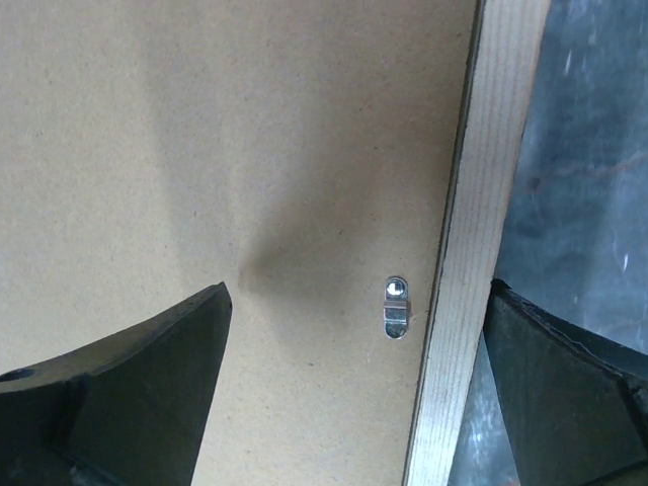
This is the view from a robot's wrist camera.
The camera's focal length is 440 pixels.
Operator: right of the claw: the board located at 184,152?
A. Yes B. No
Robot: B
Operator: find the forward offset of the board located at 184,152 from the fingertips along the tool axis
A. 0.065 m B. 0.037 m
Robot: B
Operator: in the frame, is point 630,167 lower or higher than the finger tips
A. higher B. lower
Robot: A
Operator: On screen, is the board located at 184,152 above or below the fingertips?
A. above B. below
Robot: A
